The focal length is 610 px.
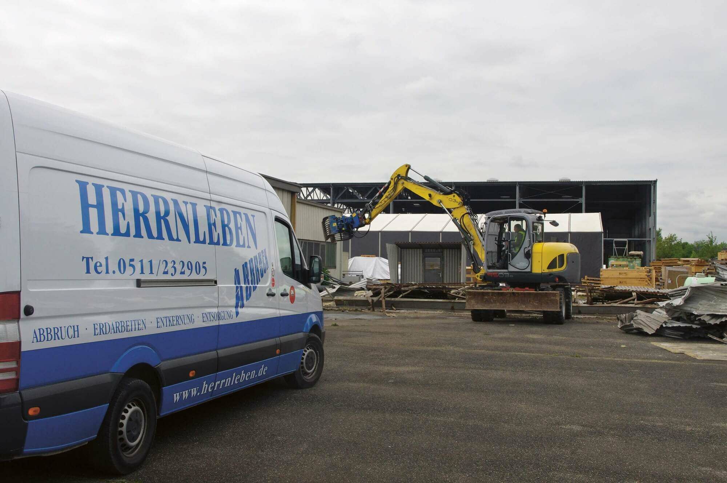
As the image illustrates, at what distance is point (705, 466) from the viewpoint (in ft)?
16.8

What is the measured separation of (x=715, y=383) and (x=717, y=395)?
93cm

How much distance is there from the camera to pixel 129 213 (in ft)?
15.9

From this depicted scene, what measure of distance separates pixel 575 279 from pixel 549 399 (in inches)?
440

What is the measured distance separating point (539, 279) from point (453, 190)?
4199mm

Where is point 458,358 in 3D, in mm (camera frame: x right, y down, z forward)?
(1648, 2012, 10547)

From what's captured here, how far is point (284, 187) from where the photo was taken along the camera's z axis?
971 inches

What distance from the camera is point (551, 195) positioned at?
173 feet

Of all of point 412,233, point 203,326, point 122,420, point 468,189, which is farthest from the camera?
point 468,189

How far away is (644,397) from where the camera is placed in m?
7.65

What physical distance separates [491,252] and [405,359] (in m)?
8.56

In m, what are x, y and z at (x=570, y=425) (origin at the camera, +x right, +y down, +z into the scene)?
(2.14, 1.90, 6.31)

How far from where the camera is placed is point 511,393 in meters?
7.74

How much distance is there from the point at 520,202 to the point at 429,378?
46703mm

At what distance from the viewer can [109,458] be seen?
4.53m

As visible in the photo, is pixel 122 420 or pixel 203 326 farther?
pixel 203 326

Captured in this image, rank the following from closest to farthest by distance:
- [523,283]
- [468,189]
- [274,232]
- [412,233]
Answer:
[274,232] < [523,283] < [412,233] < [468,189]

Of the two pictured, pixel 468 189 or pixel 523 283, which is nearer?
pixel 523 283

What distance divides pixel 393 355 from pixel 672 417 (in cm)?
494

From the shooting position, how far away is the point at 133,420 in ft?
15.9

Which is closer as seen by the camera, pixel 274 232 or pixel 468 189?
pixel 274 232

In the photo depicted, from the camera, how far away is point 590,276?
3738cm

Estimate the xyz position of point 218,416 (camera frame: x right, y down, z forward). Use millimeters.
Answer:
(-1581, 1906, 6648)
